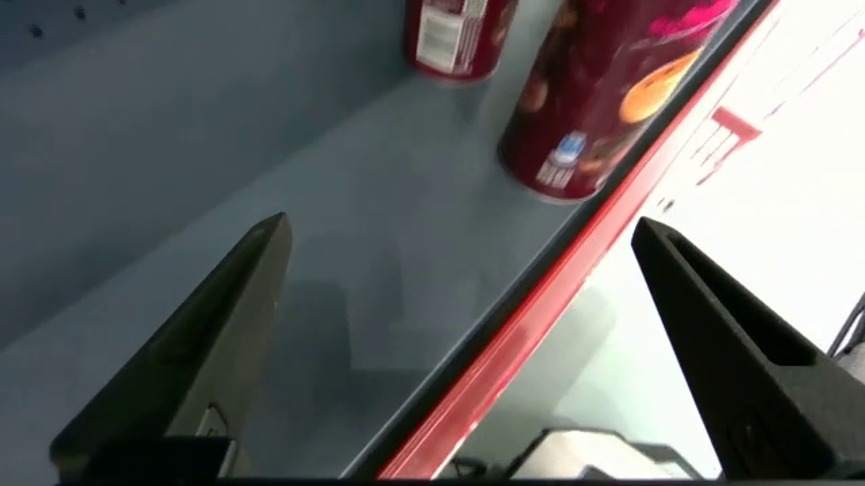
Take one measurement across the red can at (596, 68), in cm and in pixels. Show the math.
Actual size ≈ 6.1 cm
Edges: (547, 33), (656, 111)
Size in the image = √((656 − 547)² + (111 − 33)²) = 134 px
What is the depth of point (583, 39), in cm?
18.4
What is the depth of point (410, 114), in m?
0.266
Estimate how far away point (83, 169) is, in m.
0.222
